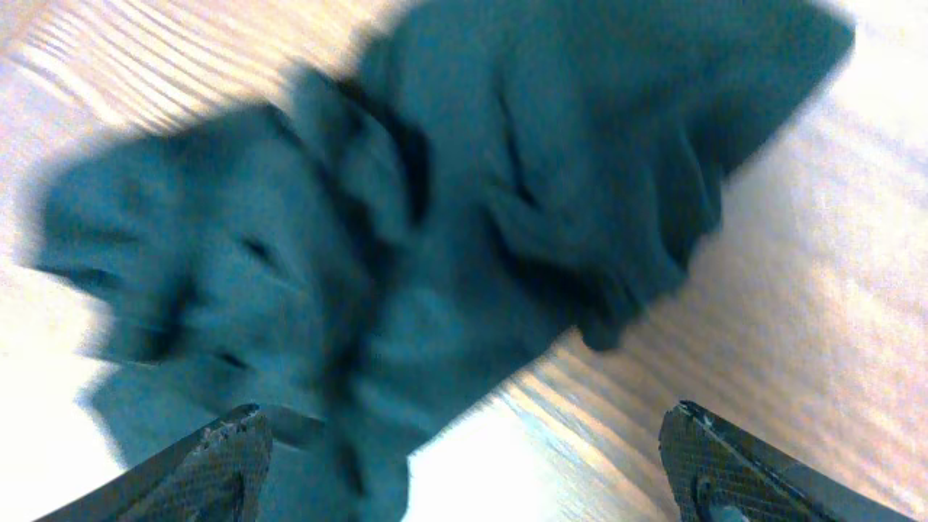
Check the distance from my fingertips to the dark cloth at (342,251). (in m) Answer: Approx. 0.108 metres
